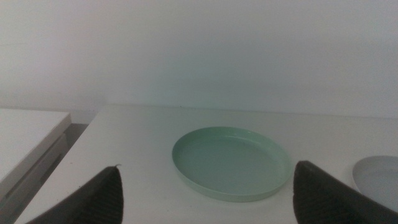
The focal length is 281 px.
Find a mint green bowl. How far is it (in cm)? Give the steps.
Pixel: (231, 163)
Opposite edges: (175, 164), (291, 164)
Size in pixels = 291 - 175 = 116 px
Real size ≈ 18.9 cm
Depth = focal length × real size / size in pixels = 281 × 18.9 / 116 = 45.8 cm
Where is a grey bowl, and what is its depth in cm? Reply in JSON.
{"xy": [376, 177], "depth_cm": 44.6}
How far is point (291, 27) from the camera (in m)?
0.579
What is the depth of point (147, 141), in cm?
51.7
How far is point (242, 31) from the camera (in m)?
0.583
